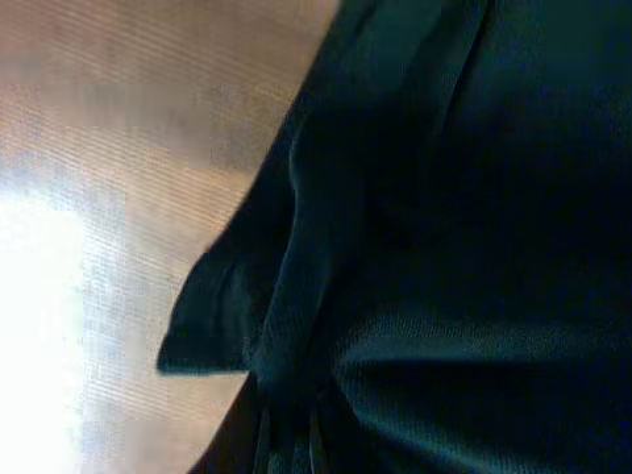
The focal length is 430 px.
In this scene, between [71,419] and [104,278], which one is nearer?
[104,278]

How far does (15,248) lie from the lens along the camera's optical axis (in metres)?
0.183

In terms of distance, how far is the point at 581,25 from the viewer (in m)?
0.152

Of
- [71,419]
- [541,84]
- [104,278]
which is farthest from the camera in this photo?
[71,419]

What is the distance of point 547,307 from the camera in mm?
175

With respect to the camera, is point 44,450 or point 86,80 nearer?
point 86,80

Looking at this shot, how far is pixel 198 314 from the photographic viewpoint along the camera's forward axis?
0.617ft

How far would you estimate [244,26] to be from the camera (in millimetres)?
158

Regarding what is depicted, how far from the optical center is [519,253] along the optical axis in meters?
0.175

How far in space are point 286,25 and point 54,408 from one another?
210 millimetres

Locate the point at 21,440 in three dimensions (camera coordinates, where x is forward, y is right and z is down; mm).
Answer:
(213, -153, 106)

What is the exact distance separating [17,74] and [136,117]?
5.0cm

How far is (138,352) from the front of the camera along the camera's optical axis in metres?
0.197

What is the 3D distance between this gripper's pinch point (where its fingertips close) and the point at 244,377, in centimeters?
11.3

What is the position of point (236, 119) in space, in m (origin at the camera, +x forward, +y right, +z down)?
(0.167, -0.032, -0.046)

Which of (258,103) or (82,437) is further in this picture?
(82,437)

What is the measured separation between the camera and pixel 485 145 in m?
0.168

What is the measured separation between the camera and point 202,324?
0.189 meters

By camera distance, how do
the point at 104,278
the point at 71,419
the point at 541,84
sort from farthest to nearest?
the point at 71,419 → the point at 104,278 → the point at 541,84

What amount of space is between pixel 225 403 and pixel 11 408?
4.39 inches

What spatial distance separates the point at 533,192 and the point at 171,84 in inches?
5.84

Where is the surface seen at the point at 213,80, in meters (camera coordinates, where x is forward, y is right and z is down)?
(0.163, -0.040, -0.060)

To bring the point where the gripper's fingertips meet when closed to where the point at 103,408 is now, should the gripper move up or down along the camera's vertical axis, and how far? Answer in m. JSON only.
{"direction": "down", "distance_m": 0.052}

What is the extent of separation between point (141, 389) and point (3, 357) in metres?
0.069

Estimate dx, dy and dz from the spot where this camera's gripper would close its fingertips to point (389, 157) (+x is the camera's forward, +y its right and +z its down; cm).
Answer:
(7.4, 3.4, -6.5)

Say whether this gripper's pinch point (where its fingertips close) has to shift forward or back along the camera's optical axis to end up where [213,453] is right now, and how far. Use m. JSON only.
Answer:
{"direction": "back", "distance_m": 0.036}

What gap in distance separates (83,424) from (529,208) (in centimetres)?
23.2
